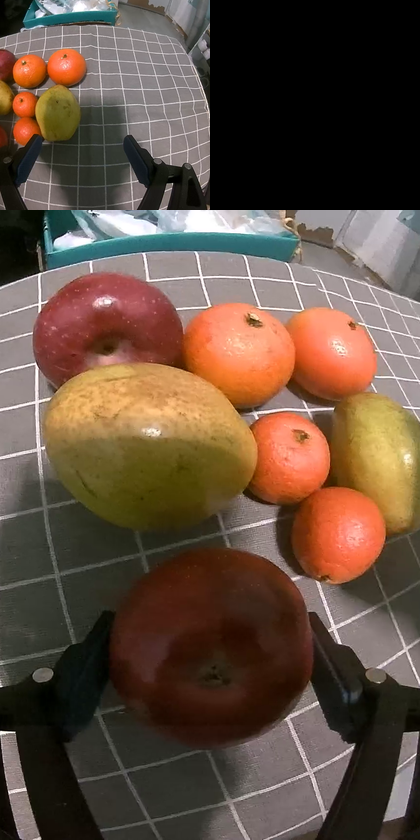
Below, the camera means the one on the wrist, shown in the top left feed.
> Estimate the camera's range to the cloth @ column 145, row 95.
~0.22 metres.
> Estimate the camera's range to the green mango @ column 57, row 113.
~0.13 metres.
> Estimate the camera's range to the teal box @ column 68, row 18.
~0.32 metres.
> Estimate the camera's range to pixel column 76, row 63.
~0.17 metres.
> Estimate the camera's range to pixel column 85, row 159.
~0.16 metres.
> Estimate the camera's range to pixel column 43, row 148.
~0.16 metres.
